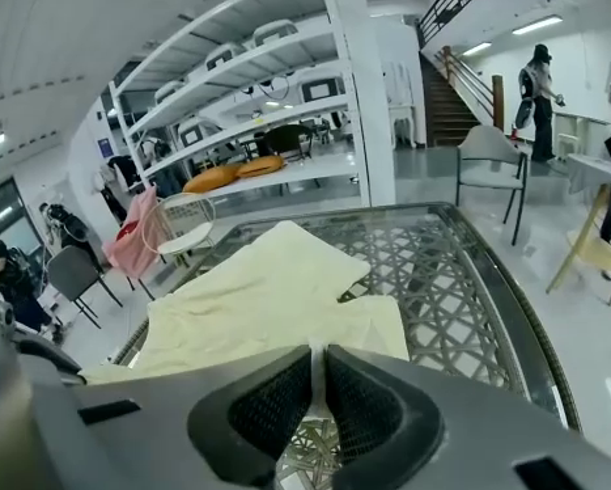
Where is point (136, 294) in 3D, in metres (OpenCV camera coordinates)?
(-1.842, 0.518, 1.776)

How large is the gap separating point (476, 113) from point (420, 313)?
197.57 inches

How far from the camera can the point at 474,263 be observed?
9.98 inches

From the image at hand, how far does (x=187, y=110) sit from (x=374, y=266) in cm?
231.9

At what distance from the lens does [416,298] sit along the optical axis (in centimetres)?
24.8

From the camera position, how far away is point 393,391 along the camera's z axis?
0.057 m

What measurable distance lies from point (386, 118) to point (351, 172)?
59.1 centimetres

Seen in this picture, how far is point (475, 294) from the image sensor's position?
21.3 cm

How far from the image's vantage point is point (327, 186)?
6.449ft

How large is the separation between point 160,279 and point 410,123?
4377 mm

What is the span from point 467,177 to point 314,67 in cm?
150.6

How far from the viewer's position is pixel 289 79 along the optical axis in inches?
58.20

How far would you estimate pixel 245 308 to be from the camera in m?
0.283

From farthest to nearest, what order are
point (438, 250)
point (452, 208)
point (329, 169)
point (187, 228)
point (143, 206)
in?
point (187, 228), point (143, 206), point (329, 169), point (452, 208), point (438, 250)

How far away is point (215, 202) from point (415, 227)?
2864mm

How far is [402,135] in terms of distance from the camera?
3.194 metres

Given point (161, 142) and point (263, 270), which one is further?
point (161, 142)

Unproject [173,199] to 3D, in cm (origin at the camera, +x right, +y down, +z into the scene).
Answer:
(-121.0, -41.4, 162.7)

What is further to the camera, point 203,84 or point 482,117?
point 482,117

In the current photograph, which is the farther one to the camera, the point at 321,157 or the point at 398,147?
the point at 398,147

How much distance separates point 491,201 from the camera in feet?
4.916

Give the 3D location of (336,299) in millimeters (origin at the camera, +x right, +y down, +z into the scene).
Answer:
(42, 74, 261)

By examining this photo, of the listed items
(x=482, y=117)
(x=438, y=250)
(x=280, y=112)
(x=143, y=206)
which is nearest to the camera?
(x=438, y=250)
